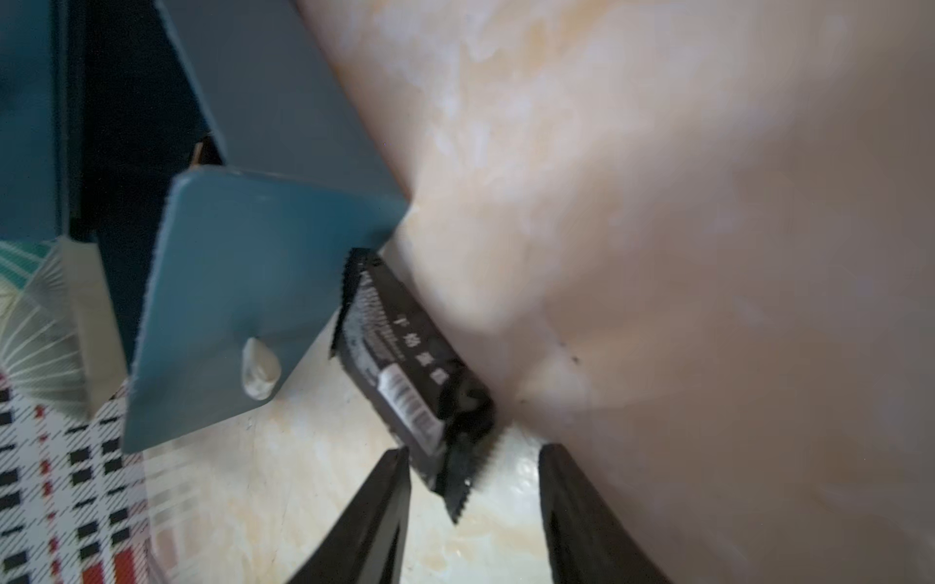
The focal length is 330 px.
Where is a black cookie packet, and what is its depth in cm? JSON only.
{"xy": [430, 398], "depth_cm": 10.4}
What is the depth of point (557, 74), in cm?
9.2
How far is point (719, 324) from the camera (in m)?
0.074
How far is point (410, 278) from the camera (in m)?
0.133
